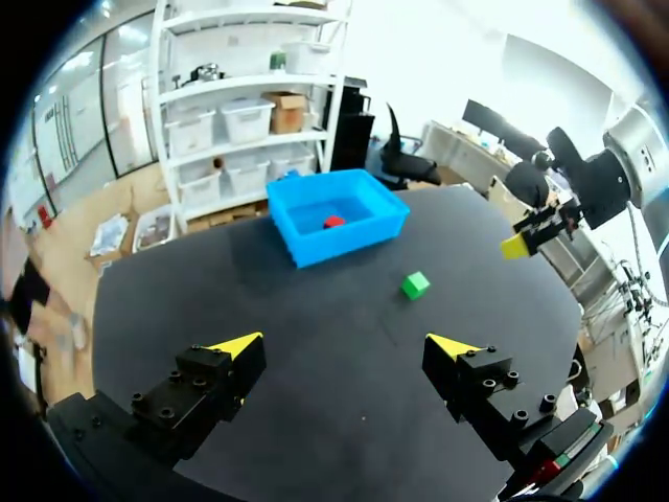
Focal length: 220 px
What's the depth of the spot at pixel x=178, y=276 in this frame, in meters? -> Its depth is about 0.292 meters.
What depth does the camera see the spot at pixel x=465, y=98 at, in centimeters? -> Depth: 204.5 centimeters.
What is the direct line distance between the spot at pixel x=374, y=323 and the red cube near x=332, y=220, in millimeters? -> Roughly 199 millimeters.
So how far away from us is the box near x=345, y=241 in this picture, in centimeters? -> 36.6 centimeters from the camera.
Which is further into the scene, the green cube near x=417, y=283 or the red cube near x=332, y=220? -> I'd go with the red cube.
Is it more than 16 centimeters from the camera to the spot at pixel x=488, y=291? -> yes
